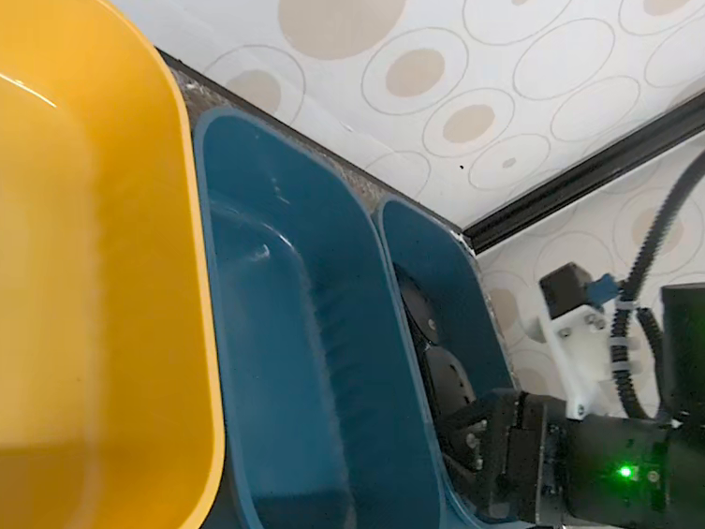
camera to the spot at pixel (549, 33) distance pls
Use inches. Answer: 23.0
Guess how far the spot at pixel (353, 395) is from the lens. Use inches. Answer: 16.2
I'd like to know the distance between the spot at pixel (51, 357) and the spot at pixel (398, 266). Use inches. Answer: 12.6
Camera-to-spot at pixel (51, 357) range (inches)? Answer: 10.8
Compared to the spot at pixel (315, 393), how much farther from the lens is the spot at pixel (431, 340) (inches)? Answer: 4.5
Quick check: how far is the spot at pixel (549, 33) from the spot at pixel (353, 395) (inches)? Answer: 15.0
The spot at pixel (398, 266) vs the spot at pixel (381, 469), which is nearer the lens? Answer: spot at pixel (381, 469)
